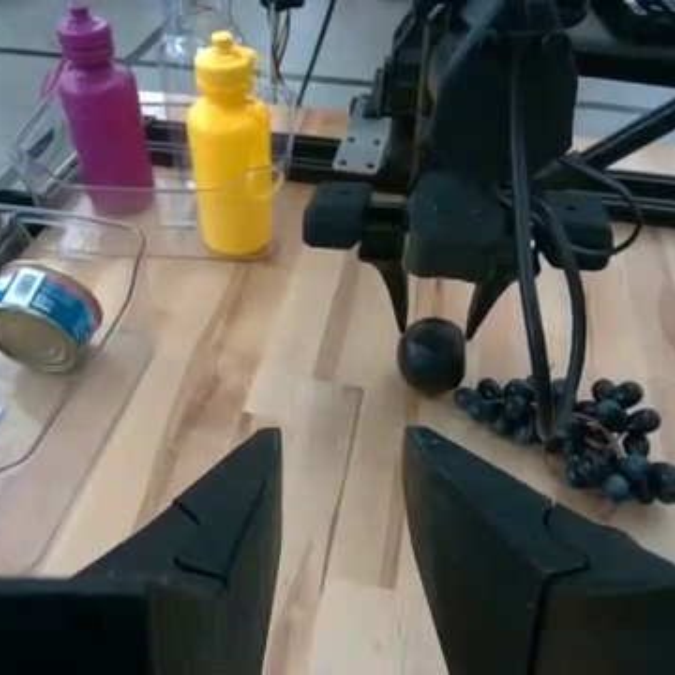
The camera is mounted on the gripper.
1. how far left or right do the fingers have to go to be in line with the dark round fruit @ x=430, y=349
(Unit: cm) No need to be exact.
right by 9 centimeters
2. Along the approach vector, what's the offset from the TCP to the dark round fruit @ x=430, y=349 (cm)? No need to be exact.
32 centimeters
